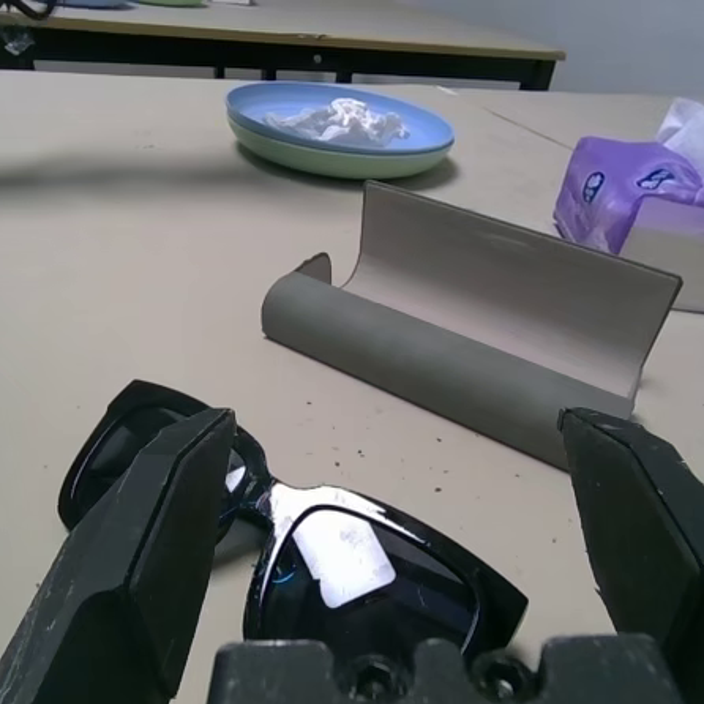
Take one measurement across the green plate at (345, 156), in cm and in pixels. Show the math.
True span ≈ 14.8 cm
Endpoints: (240, 143), (431, 167)
Span in pixels = √((431 − 240)² + (167 − 143)²) = 193 px
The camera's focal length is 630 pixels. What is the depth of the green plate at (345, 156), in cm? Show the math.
Distance = focal length × true span ÷ span in pixels = 630 × 14.8 ÷ 193 = 48.3 cm
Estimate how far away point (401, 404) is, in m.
0.250
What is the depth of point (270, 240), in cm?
36.1
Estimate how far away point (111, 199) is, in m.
0.377
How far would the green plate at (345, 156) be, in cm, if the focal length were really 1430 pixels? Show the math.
Distance = focal length × true span ÷ span in pixels = 1430 × 14.8 ÷ 193 = 109.7 cm
